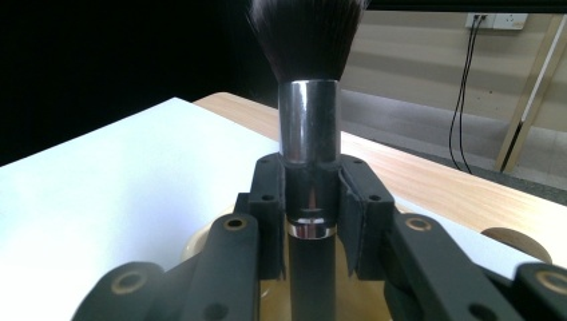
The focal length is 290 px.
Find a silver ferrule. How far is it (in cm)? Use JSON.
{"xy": [308, 103], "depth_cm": 8.9}
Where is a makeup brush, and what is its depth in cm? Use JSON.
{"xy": [304, 28], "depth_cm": 8.1}
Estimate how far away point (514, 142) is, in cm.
116.5
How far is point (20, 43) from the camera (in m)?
0.838
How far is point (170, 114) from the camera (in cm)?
49.5
